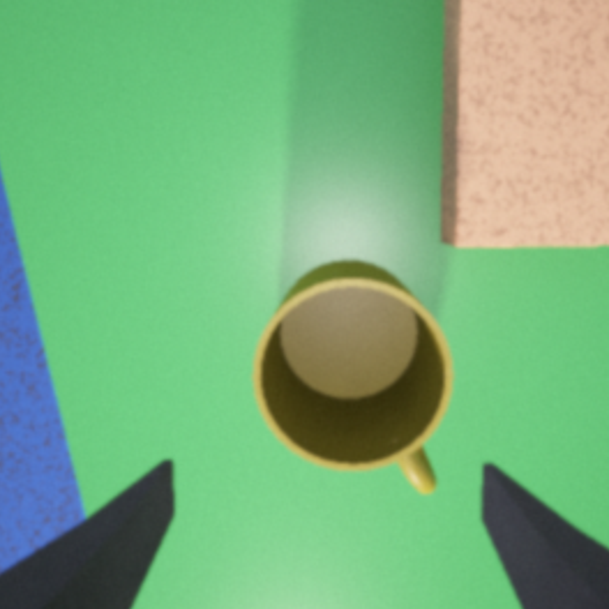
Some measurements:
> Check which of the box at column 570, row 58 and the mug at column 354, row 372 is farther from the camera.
the mug
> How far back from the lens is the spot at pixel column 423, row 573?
12.5 in
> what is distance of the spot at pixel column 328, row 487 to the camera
12.2 in
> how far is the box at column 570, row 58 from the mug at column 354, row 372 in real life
7.5 in
